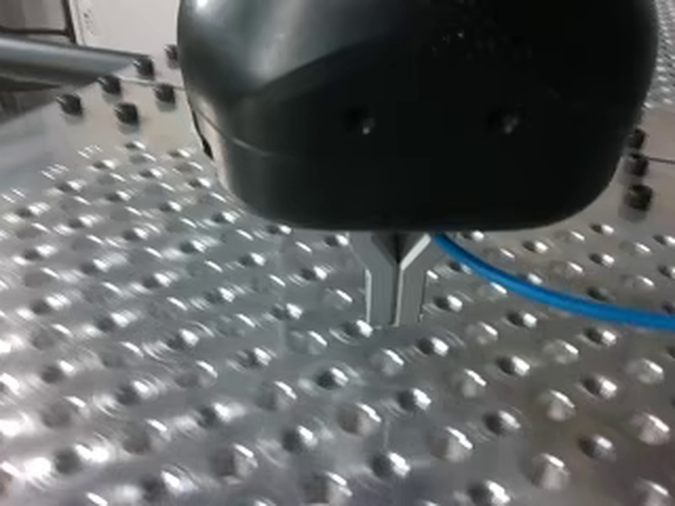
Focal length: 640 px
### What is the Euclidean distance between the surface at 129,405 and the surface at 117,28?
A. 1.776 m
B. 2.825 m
A. 1.776 m

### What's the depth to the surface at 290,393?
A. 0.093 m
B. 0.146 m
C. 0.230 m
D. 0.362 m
B. 0.146 m

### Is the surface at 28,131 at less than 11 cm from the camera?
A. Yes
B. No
B. No

